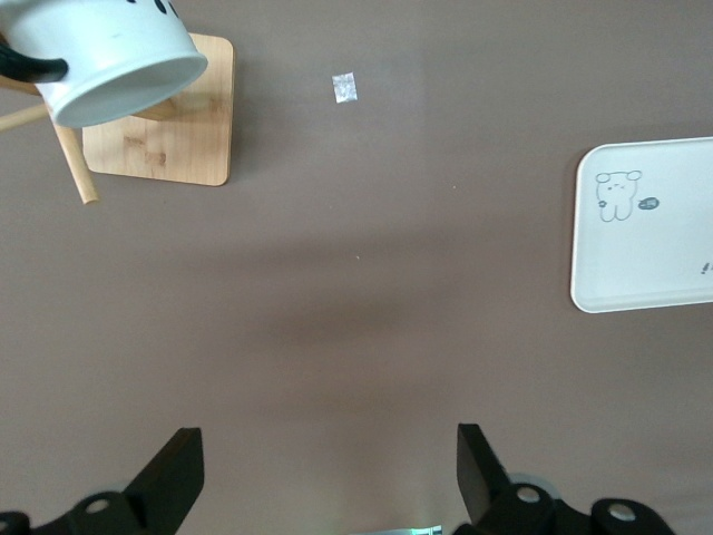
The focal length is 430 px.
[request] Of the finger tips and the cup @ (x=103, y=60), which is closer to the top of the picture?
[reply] The cup @ (x=103, y=60).
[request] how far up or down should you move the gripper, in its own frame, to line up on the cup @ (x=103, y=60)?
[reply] Up by 6.5 inches.
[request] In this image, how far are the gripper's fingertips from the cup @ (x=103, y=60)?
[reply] 8.4 inches.
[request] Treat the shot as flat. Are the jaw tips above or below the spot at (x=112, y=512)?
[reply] Above.
